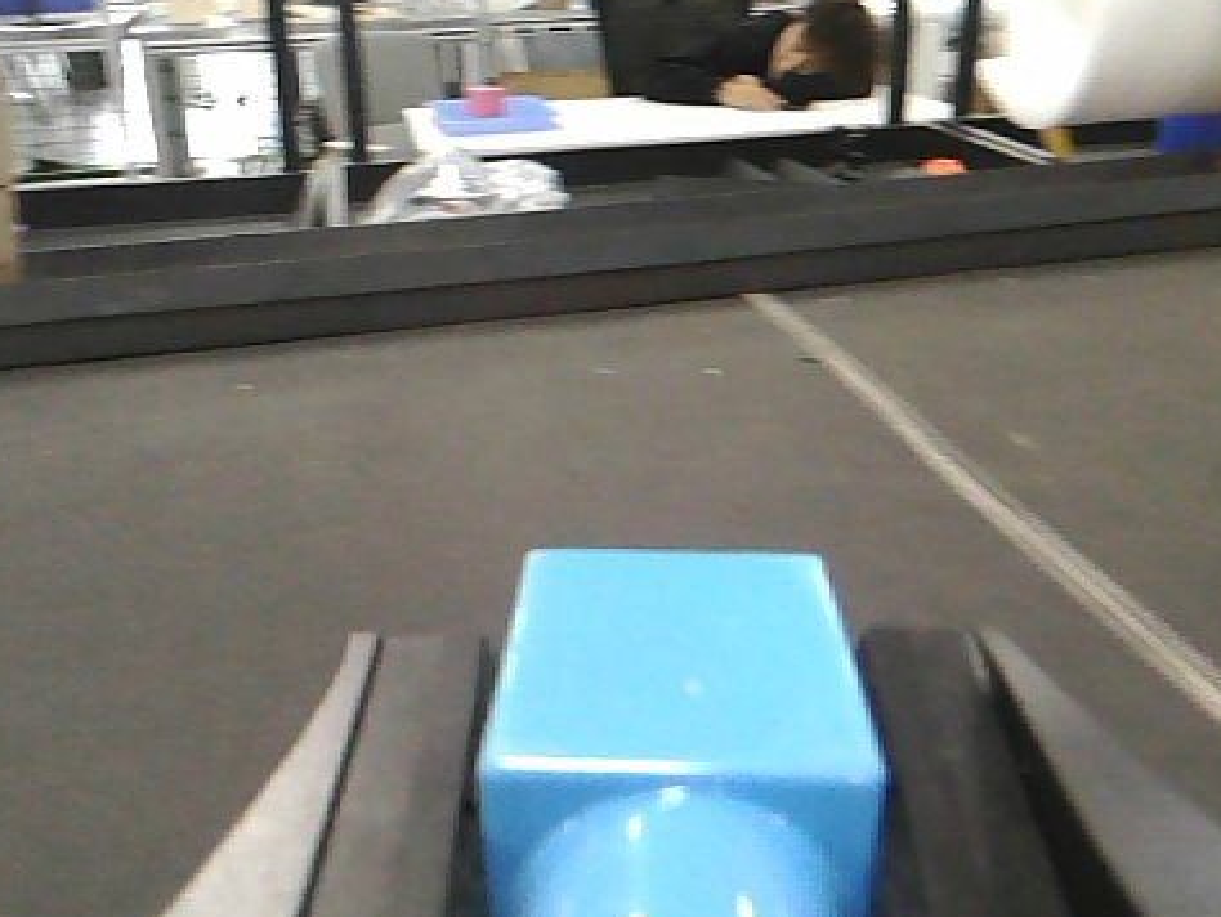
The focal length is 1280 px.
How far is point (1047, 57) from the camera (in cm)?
180.0
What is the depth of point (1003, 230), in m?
1.306
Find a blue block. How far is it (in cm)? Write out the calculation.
Location: (683, 779)
Edge pixels: (480, 794), (882, 794)
Apparent span = 882 − 480 = 402 px
Physical span ≈ 2.8 cm
Depth = focal length × physical span ÷ apparent span = 1280 × 2.8 ÷ 402 = 8.9 cm
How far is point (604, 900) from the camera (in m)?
0.081
